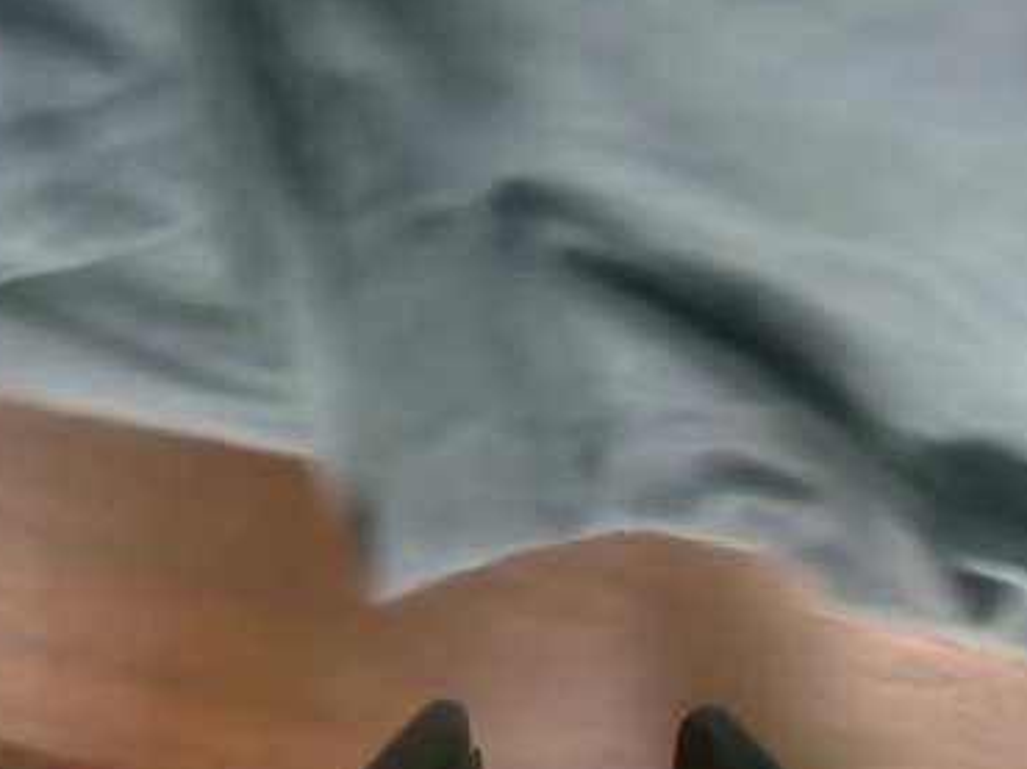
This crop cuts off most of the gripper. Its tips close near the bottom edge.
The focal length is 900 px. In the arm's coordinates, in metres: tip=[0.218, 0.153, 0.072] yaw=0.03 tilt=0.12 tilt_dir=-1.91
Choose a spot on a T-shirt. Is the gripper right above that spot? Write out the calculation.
T-shirt: pixel (803, 201)
Where the gripper would land: (594, 385)
Offset right in the image ≈ 0.034 m
Offset up in the image ≈ 0.034 m
Image right, in the arm's axes = (cos(yaw), sin(yaw)) = (cos(0.03), sin(0.03)) = (1.000, 0.030)
Image up, in the arm's axes = (-sin(yaw), cos(yaw)) = (-0.030, 1.000)
Move = offset right · image right + offset up · image up = 0.034 · (1.000, 0.030) + 0.034 · (-0.030, 1.000) = (0.033, 0.035) m
New position = tip + move = (0.218, 0.153) + (0.033, 0.035) = (0.251, 0.188) m
Distance to move = √(0.033² + 0.035²) = 0.048 m
Lined up (within 0.02 m)? 0.048 ≥ 0.02, so no
